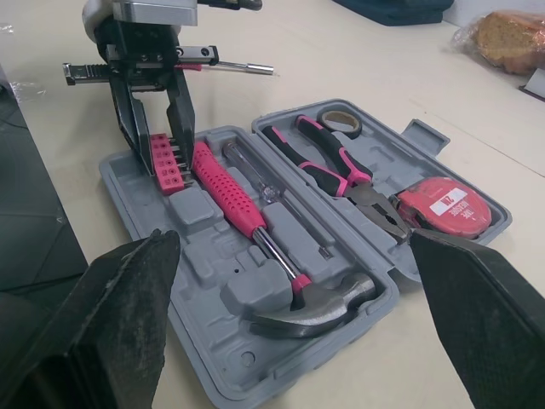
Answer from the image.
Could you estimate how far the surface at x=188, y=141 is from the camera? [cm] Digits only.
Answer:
25.3
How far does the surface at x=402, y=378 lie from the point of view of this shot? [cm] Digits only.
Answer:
18.6
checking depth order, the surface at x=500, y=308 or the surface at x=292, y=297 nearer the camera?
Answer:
surface at x=500, y=308
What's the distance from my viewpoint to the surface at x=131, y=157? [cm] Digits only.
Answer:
25.2
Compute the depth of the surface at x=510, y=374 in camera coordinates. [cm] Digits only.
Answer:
6.0
